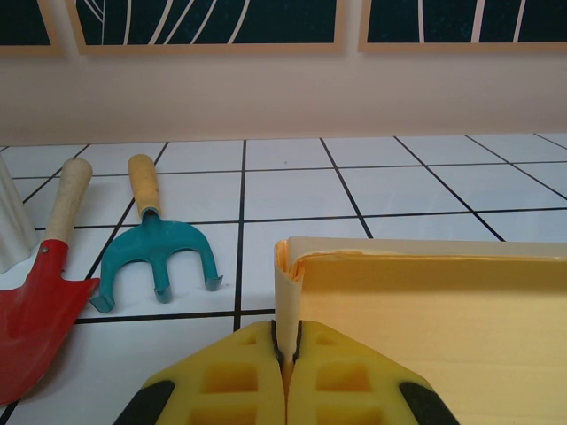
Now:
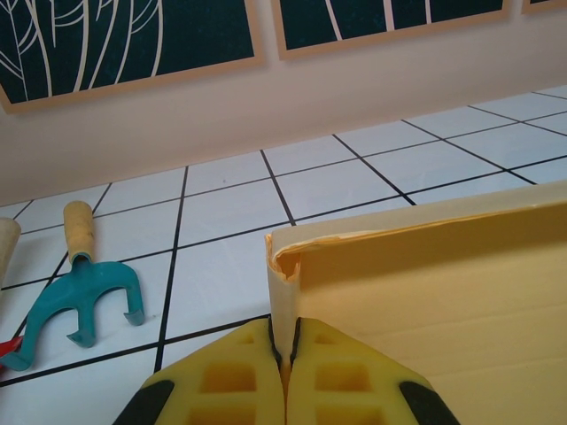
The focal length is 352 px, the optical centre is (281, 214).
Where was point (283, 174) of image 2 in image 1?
[345, 167]
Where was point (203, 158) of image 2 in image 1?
[259, 135]
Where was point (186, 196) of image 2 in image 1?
[247, 170]
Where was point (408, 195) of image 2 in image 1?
[479, 213]
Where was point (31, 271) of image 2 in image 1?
[98, 215]
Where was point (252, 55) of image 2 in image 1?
[331, 41]
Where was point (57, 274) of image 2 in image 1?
[124, 223]
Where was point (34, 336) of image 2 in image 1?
[110, 281]
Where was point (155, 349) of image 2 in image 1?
[231, 317]
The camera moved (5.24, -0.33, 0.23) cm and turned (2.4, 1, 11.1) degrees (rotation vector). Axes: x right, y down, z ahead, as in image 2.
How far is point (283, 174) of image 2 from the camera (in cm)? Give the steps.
Same point in image 1: (345, 167)
Lens distortion: small
Corrected for the turn = (345, 167) rotated by (-2.4, -1, -11.1) degrees = (330, 171)
Shift in x = 330 - 283 = 47 px
Pixels from centre = 330 - 281 = 49 px
Depth = (focal length * move right - pixels from centre * move ahead) / shift = (352 * 5.24 - 49 * 0.23) / 47 = (1844.48 - 11.27) / 47 = 1833.21 / 47 = 39.0 cm
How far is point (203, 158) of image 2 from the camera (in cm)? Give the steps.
Same point in image 1: (259, 135)
Lens distortion: small
Corrected for the turn = (259, 135) rotated by (-2.4, -1, -11.1) degrees = (240, 156)
Shift in x = 240 - 203 = 37 px
Pixels from centre = 240 - 281 = -41 px
Depth = (focal length * move right - pixels from centre * move ahead) / shift = (352 * 5.24 - (-41) * 0.23) / 37 = (1844.48 - (-9.43)) / 37 = 1853.91 / 37 = 50.1 cm
